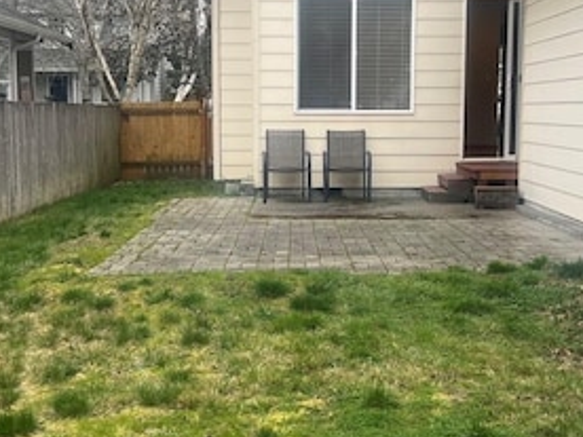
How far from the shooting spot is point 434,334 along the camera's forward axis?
4712 mm

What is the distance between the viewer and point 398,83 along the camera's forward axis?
430 inches

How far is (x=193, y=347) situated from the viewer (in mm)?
4641

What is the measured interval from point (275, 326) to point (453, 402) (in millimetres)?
1474

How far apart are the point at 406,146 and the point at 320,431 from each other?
7.92m

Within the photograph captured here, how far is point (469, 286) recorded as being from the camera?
5.71m

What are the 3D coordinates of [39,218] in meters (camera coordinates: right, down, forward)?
(-3.00, 0.00, 10.17)

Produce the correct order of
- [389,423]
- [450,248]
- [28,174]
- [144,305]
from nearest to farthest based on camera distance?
[389,423] < [144,305] < [450,248] < [28,174]

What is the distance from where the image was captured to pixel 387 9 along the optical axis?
35.6 ft

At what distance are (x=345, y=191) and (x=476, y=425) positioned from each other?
7688 millimetres

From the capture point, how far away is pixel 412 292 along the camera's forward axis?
562cm

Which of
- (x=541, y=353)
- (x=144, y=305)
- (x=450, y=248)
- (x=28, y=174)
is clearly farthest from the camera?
(x=28, y=174)

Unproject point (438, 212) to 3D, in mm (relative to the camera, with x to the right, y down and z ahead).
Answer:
(1687, -73, 9663)

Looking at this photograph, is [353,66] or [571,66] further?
[353,66]

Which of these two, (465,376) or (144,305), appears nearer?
(465,376)

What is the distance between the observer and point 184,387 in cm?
402

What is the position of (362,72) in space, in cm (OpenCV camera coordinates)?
(92, -189, 1095)

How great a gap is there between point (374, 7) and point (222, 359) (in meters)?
7.45

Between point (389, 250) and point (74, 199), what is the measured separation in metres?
6.40

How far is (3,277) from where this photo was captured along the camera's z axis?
6.55 m

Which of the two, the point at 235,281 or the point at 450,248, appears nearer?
the point at 235,281

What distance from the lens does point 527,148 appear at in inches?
381

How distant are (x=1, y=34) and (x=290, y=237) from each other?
901 cm
